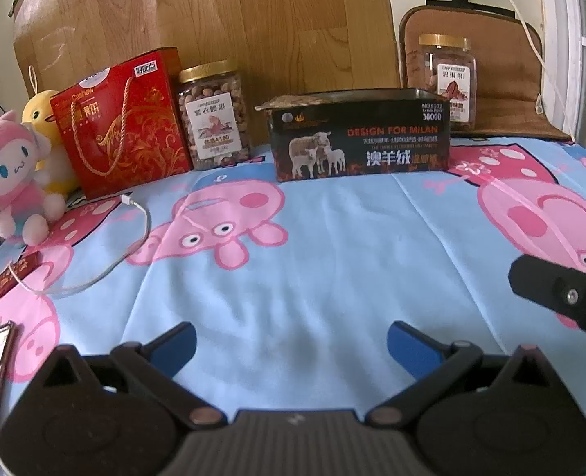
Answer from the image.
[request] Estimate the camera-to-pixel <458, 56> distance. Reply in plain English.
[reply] Around 367 mm.
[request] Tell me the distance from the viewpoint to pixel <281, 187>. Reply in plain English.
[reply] Looks like 323 mm.
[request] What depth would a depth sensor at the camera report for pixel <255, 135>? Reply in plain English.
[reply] Roughly 514 mm.
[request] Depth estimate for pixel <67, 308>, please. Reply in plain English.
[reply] Pixel <67, 308> sits about 209 mm away.
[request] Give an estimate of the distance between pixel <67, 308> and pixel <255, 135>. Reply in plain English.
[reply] Approximately 410 mm.
